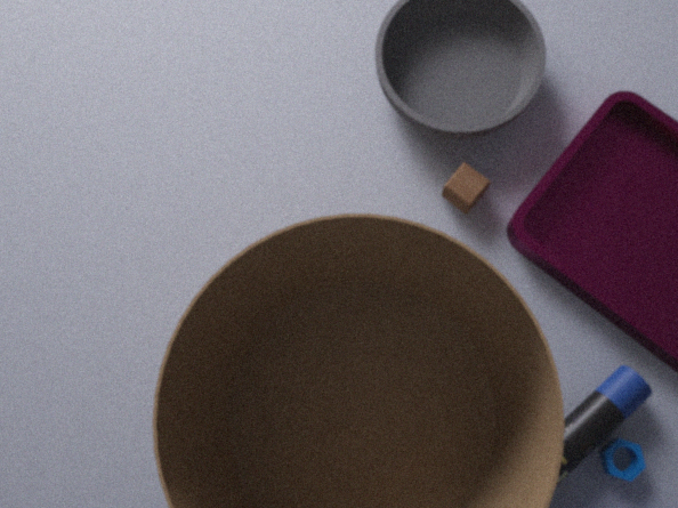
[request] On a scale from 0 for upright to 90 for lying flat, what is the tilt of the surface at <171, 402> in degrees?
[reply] 1
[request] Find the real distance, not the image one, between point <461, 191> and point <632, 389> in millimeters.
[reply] 138
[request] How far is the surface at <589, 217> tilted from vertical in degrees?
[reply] 90
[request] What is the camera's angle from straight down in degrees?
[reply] 14
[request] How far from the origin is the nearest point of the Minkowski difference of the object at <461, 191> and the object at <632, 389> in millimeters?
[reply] 117
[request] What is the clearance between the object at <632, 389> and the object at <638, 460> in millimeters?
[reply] 5
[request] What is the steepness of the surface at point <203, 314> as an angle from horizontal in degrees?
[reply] 89
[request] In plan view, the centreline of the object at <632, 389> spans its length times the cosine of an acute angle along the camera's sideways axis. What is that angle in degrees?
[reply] 41
